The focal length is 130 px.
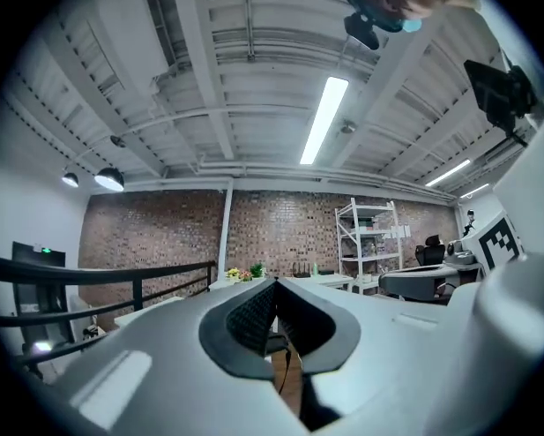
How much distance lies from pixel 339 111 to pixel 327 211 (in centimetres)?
182.6

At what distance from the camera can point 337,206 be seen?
105.28 inches

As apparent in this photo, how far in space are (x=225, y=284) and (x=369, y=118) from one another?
2.814 m

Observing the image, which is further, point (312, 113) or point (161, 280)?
point (161, 280)

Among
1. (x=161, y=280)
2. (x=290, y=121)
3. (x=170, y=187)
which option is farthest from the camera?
(x=170, y=187)

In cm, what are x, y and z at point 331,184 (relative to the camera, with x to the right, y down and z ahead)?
(134.4, -74.2, 277.8)

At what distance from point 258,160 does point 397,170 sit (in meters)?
3.111

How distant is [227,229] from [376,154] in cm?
342.5

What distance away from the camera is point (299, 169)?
7.510 feet

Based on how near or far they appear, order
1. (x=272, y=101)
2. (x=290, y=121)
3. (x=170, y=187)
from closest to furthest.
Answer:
(x=272, y=101) → (x=290, y=121) → (x=170, y=187)

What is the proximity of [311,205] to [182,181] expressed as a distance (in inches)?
109.45

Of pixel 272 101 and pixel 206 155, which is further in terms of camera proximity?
pixel 206 155

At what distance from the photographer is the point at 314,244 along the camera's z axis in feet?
8.052

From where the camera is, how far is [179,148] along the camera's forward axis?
205.7 cm

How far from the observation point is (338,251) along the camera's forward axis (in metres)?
2.428

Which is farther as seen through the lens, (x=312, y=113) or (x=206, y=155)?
(x=206, y=155)

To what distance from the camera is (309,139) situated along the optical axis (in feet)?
4.566

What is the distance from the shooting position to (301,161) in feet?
5.919

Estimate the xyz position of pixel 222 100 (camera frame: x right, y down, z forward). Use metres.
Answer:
(-0.631, -1.467, 1.279)

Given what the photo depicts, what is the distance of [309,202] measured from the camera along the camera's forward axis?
2.665 metres

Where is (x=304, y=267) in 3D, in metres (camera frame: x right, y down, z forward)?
(0.596, 0.924, 2.335)

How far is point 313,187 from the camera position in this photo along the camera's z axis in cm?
273.5

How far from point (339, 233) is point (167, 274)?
9.063 ft
